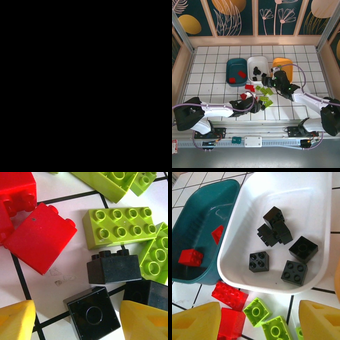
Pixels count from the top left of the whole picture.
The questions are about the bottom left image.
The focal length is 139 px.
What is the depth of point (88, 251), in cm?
13.0
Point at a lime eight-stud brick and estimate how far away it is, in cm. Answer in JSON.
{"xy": [121, 226], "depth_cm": 12.1}
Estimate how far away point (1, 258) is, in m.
0.111
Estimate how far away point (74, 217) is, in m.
0.133
